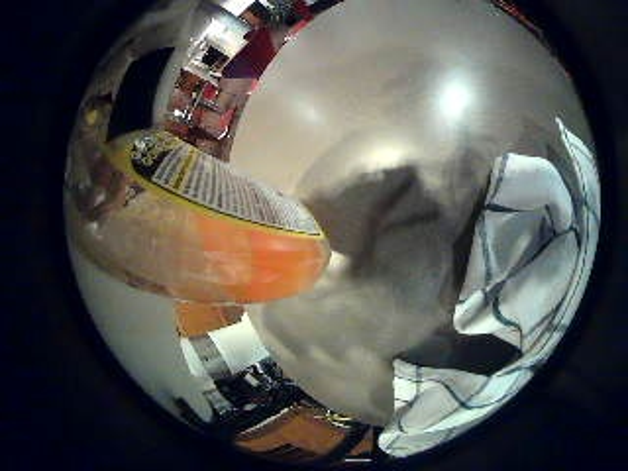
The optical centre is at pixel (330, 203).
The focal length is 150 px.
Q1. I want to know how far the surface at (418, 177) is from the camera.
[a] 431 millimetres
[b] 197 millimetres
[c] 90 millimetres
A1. [c]

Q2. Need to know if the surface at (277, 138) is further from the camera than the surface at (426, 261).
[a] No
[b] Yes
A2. [b]

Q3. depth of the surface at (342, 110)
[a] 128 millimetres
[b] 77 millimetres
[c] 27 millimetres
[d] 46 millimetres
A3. [a]

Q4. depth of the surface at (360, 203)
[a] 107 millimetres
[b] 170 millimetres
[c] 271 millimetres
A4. [a]

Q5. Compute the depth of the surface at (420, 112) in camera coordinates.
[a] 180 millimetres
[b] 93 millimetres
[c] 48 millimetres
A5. [b]

